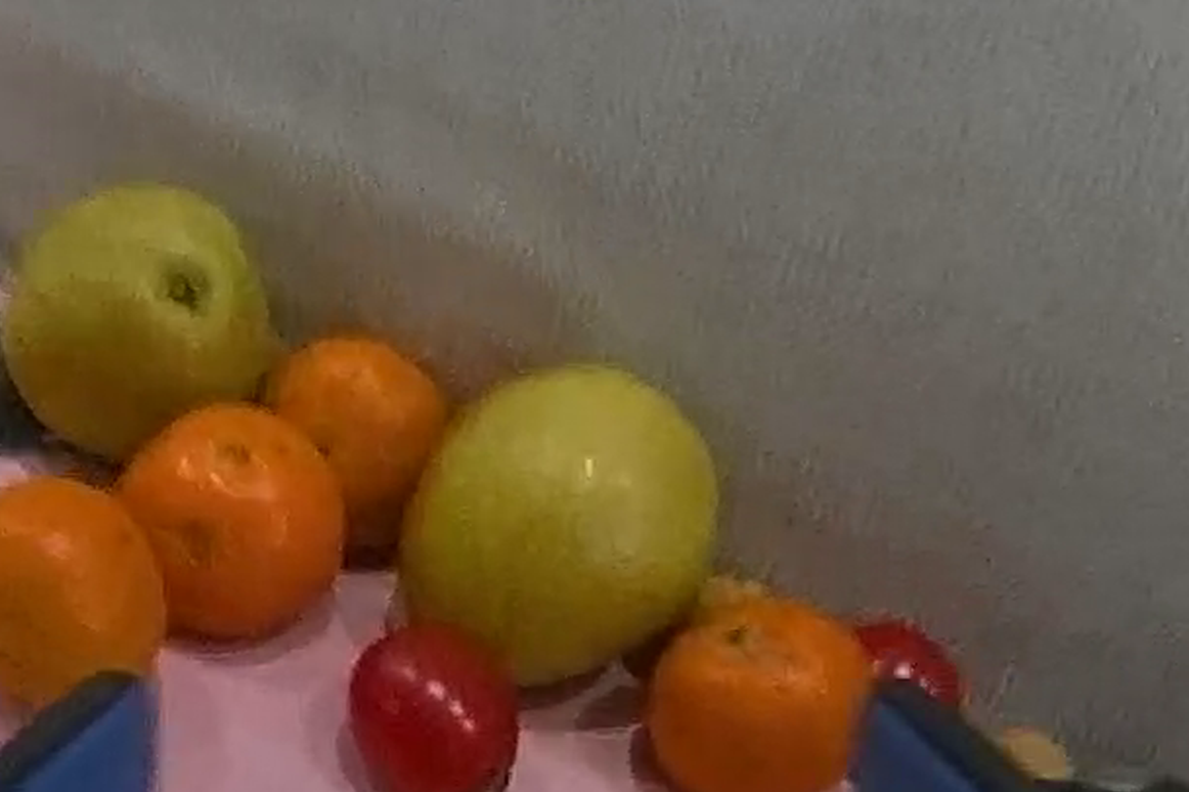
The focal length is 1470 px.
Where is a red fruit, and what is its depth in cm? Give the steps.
Position in the image: (433, 720)
Edge pixels: (347, 724), (521, 724)
Apparent size = 521 - 347 = 174 px
Physical size ~ 3.1 cm
Distance from the camera = focal length * physical size / apparent size = 1470 * 3.1 / 174 = 26.2 cm
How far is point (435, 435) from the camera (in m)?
0.308
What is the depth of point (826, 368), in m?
0.291
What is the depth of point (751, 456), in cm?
30.2
